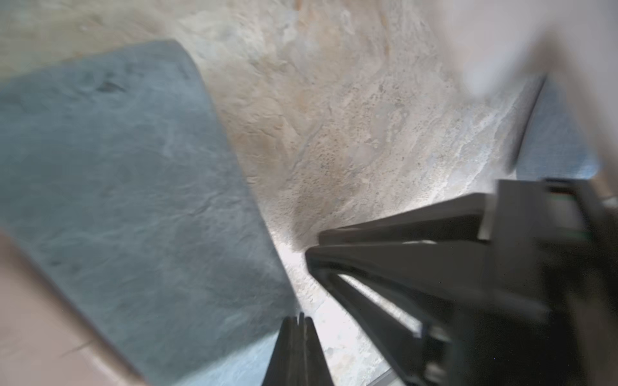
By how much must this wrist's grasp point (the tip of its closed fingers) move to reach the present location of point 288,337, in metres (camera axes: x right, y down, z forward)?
(-0.004, -0.005, -0.017)

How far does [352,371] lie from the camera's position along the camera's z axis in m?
0.178

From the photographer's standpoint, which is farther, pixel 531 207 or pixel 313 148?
pixel 313 148

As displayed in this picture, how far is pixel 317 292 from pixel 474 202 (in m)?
0.098

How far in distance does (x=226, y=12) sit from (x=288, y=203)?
0.083 metres

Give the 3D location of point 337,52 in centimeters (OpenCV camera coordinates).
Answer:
(1.9, -7.0, 10.8)

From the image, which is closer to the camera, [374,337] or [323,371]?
[323,371]

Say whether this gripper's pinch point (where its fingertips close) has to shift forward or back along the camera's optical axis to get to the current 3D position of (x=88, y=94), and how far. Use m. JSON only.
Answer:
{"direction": "back", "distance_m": 0.023}

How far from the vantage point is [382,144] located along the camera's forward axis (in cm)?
13.2

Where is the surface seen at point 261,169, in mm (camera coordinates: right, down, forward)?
(-20, -16, 109)

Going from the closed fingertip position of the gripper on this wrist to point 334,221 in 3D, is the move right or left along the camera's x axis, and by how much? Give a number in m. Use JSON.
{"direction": "right", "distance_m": 0.021}

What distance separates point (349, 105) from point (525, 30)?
0.148 meters

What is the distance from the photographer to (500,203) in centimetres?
8.0

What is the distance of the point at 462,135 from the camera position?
0.155 m

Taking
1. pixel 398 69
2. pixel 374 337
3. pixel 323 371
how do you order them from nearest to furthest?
pixel 323 371, pixel 374 337, pixel 398 69

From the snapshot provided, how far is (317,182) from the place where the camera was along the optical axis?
0.402ft

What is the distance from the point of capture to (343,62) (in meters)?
0.111

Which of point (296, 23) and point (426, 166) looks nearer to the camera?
point (296, 23)

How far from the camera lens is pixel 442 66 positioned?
133 millimetres

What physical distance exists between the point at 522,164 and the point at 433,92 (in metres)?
0.124

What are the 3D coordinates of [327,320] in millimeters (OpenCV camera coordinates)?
(20, 78, 152)

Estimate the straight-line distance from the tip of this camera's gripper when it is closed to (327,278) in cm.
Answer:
2.3

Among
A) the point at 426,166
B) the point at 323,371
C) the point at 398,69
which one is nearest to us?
the point at 323,371

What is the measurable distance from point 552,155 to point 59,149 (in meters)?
0.301

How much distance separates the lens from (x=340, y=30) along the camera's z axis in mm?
106

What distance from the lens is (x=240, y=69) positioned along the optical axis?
0.095 metres

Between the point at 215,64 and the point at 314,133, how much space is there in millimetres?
53
